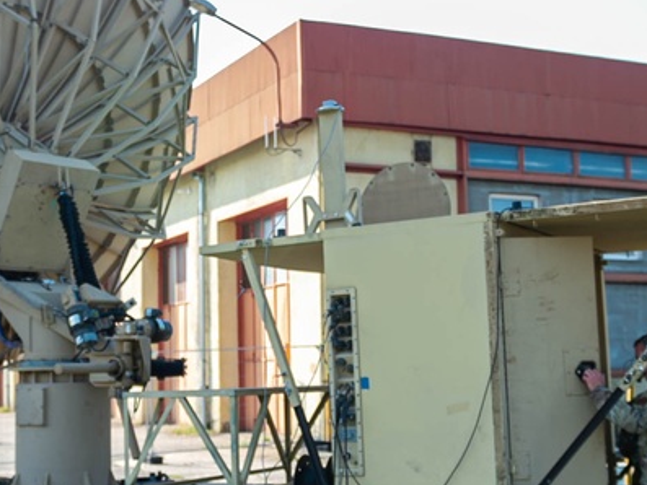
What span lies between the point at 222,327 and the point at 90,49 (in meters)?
12.0

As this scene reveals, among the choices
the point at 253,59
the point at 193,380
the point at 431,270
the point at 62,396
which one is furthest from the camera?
the point at 193,380

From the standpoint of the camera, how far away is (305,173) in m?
18.8

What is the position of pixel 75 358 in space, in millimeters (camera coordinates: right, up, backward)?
(-2157, -1016, -9575)

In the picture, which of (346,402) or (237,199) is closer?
(346,402)

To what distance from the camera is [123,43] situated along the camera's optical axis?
11.2m

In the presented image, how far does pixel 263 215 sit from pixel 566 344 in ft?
45.2

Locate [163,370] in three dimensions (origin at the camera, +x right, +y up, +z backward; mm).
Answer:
(-1352, -1085, -9318)

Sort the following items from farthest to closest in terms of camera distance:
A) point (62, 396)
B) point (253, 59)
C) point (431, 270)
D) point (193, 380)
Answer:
1. point (193, 380)
2. point (253, 59)
3. point (62, 396)
4. point (431, 270)

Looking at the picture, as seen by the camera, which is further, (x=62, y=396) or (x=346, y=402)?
(x=62, y=396)

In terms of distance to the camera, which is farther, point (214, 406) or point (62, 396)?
point (214, 406)

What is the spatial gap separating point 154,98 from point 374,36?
7725 mm

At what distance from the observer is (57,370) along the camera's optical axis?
30.9 ft

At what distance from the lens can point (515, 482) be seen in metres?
6.90

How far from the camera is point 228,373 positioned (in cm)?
2159

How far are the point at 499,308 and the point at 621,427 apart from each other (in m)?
1.20

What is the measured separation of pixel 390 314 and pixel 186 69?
531cm

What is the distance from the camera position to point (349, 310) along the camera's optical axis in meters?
7.34

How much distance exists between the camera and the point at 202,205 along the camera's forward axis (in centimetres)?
2237

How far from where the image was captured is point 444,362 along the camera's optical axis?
6953 mm

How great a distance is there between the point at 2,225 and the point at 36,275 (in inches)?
24.6

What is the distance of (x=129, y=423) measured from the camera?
8.48 meters

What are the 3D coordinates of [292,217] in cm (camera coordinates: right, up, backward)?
(-53, 43, -1904)
